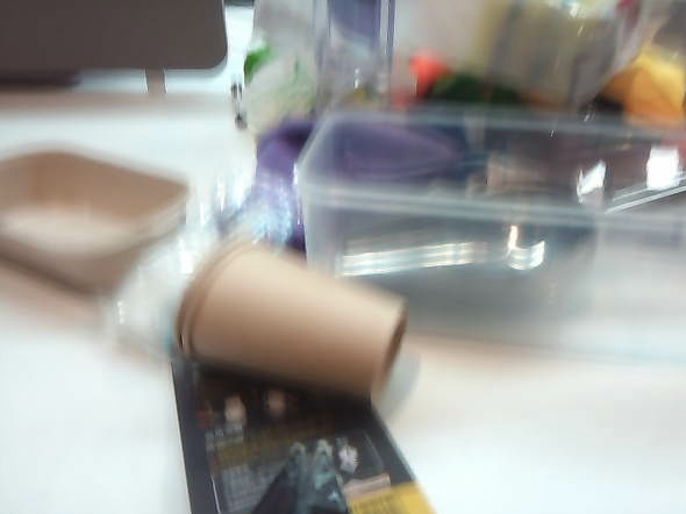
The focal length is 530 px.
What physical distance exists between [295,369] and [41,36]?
2.119 feet

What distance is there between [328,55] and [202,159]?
18.3 cm

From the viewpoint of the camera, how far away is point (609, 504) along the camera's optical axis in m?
0.23

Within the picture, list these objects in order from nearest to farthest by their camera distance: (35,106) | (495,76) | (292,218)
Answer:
(292,218)
(495,76)
(35,106)

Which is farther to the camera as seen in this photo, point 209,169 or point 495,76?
point 209,169

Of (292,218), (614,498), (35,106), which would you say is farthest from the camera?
(35,106)

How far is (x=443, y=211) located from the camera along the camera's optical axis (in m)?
0.26

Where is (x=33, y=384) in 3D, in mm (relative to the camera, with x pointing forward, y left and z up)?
(287, 164, -68)

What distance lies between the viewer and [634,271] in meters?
0.26

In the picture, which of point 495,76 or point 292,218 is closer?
point 292,218

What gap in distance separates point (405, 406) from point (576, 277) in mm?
112

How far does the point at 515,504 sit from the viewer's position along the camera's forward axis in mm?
228

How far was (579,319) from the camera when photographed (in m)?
0.33

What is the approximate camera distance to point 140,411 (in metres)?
0.27

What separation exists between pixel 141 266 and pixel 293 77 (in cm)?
29.8

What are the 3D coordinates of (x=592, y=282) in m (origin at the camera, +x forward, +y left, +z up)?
(0.272, -0.130, -0.013)

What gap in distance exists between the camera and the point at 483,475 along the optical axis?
0.24m

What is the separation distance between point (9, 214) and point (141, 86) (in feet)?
1.25

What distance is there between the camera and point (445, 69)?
0.51 metres

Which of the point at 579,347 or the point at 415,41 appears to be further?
the point at 415,41

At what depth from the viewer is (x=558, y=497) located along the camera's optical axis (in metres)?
0.23

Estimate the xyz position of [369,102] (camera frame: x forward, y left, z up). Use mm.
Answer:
(449, -22, 131)

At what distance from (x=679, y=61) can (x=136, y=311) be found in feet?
1.76
